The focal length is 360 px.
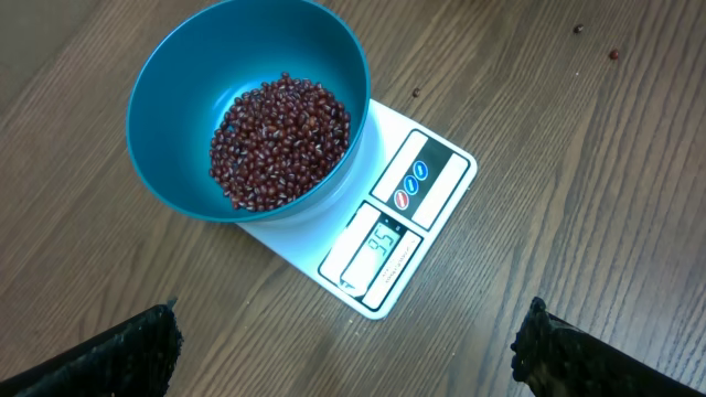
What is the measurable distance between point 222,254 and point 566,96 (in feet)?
1.074

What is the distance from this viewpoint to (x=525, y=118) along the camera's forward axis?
0.306m

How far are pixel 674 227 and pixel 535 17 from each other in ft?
0.705

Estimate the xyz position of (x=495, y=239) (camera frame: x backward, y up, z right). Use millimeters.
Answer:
(-281, -32, 111)

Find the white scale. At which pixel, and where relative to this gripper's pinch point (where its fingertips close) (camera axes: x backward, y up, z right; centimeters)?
(425, 181), offset (-19.0, 4.8, 5.7)

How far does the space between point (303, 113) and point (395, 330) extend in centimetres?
18.0

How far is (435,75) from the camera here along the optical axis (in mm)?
330

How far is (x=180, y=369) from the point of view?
288 mm

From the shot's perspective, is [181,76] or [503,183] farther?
[503,183]

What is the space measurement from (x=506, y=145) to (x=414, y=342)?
178 mm

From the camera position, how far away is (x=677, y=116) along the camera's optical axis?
0.943 ft

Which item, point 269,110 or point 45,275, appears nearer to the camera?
point 269,110

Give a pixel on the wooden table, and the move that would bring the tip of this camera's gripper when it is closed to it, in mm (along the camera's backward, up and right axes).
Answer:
(596,132), offset (-198, 89, 201)

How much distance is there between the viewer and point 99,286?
32.0 cm

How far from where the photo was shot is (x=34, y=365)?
0.308 m

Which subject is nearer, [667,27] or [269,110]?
[269,110]

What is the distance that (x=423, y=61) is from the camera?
336 millimetres

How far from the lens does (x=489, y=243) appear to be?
0.923 feet

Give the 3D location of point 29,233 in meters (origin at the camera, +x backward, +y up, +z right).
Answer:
(-0.348, -0.033, -0.320)

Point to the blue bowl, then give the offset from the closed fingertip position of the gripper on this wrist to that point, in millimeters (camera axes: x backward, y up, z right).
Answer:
(177, 99), offset (-179, 111, -136)
